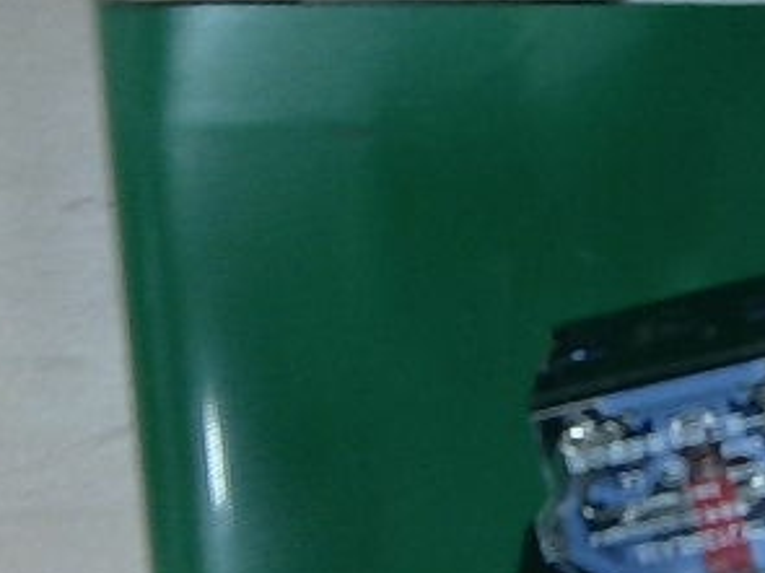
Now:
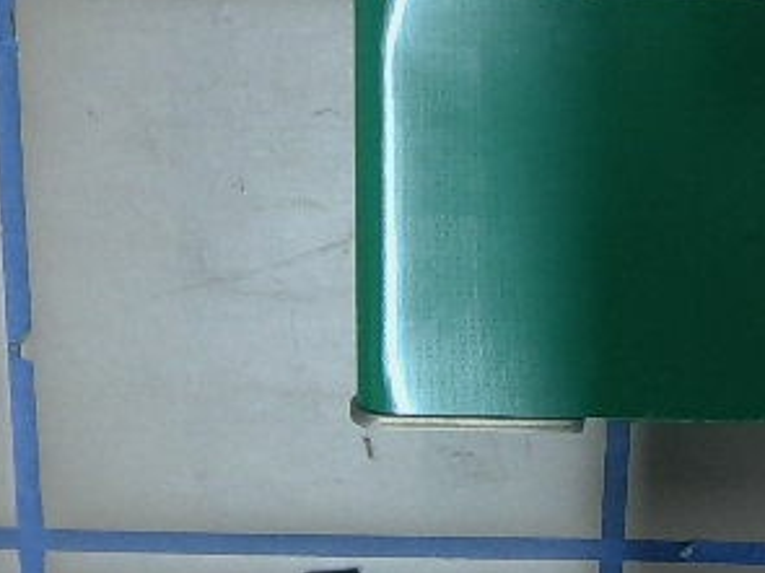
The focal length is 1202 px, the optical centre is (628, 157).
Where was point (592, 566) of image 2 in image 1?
out of view
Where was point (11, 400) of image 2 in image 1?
out of view
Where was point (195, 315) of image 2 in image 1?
out of view
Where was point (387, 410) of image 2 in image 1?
out of view
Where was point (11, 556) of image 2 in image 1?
out of view
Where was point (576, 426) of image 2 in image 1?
out of view
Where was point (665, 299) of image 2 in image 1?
out of view
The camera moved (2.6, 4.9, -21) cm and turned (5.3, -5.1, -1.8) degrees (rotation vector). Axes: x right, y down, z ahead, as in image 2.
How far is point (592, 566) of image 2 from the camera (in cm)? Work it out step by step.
In image 1: out of view, so can't triangulate
Depth by eye: about 51.5 cm
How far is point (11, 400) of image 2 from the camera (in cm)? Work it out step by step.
In image 1: out of view, so can't triangulate
Depth by eye: about 49.0 cm
